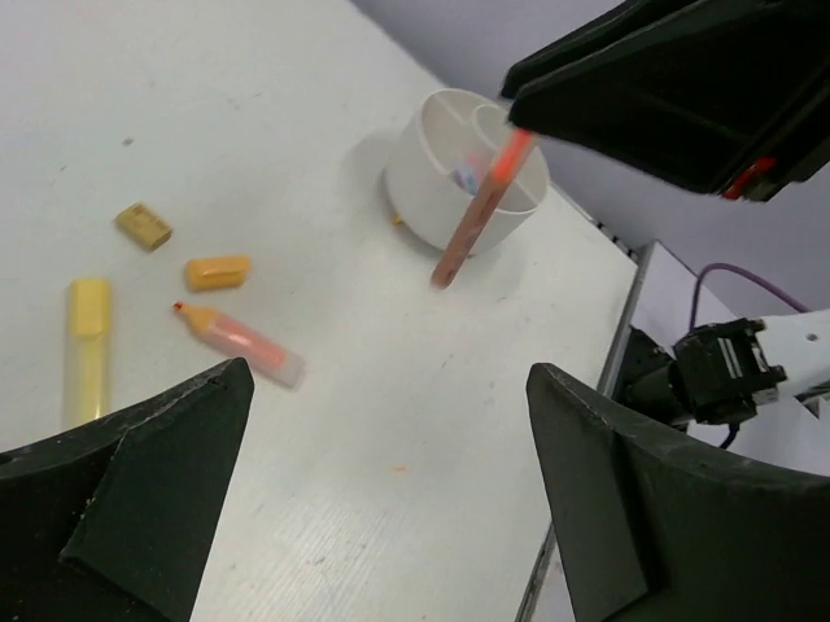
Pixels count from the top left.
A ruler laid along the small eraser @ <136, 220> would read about 3.6 cm.
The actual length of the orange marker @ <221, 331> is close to 10.4 cm.
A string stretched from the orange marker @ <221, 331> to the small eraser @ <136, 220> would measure 10.4 cm.
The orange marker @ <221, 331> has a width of 2.4 cm.
